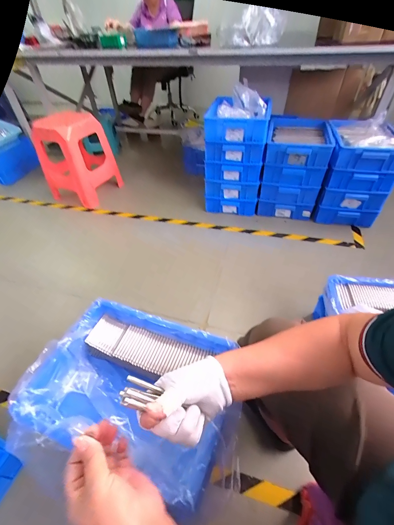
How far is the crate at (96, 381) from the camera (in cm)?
58.8
